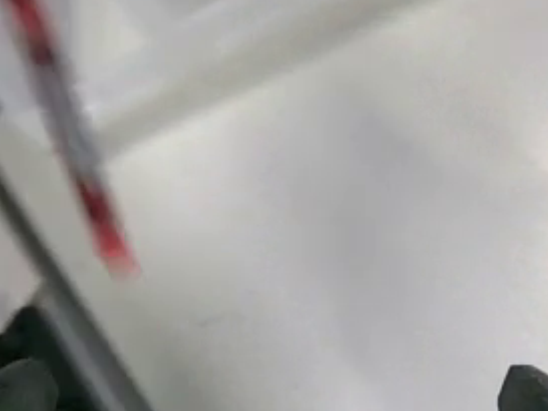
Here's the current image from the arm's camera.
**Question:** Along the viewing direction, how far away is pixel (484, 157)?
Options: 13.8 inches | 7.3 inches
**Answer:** 13.8 inches

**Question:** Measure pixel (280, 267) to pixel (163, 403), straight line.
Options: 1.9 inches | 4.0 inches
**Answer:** 4.0 inches

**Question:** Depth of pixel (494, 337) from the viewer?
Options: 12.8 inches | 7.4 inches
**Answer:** 12.8 inches

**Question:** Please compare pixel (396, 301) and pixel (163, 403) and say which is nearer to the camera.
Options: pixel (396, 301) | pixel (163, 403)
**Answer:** pixel (396, 301)

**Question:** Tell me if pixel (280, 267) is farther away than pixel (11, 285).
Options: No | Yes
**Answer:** No

